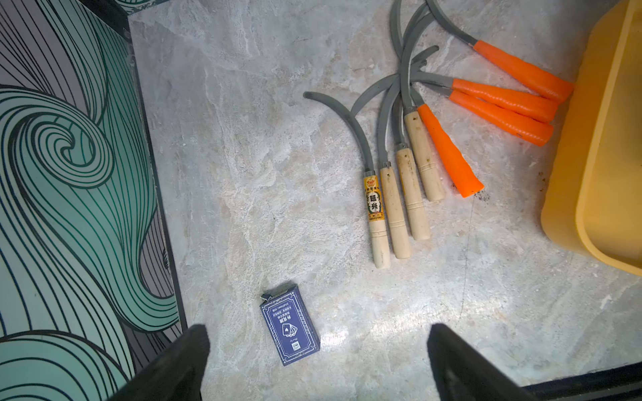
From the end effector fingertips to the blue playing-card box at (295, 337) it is 27.5 centimetres.
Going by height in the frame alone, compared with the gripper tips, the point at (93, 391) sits lower.
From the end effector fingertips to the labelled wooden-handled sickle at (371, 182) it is 26.5 centimetres.
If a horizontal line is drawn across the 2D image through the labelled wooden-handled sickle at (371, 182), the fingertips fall below it.
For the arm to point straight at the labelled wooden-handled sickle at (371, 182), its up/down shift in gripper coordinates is 3.6 centimetres down.
